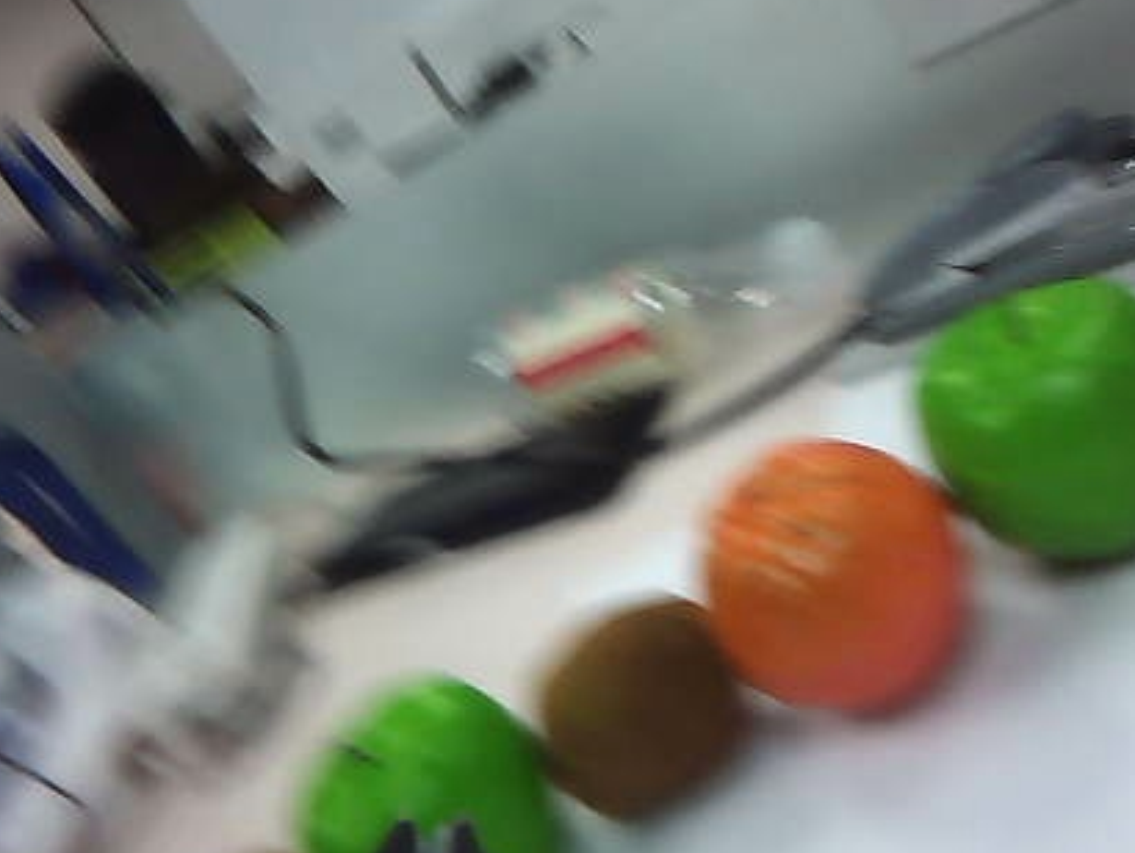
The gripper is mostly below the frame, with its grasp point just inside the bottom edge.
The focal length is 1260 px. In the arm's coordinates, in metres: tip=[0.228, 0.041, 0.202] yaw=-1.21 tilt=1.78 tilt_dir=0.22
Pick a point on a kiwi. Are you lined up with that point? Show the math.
Kiwi: at (646, 713)
Spot straight below the gripper: below the image
Gap right in the image ~ -0.057 m
Gap up in the image ~ 0.254 m
Image right, in the arm's axes = (cos(yaw), sin(yaw)) = (cos(-1.21), sin(-1.21)) = (0.353, -0.936)
Image up, in the arm's axes = (-sin(yaw), cos(yaw)) = (0.936, 0.353)
Move = gap right * image right + gap up * image up = -0.057 * (0.353, -0.936) + 0.254 * (0.936, 0.353) = (0.218, 0.143) m
Goal = tip + move = (0.228, 0.041) + (0.218, 0.143) = (0.446, 0.184) m
Distance to move = sqrt(0.218**2 + 0.143**2) = 0.261 m
Lined up (within 0.02 m)? 0.261 >= 0.02, so no
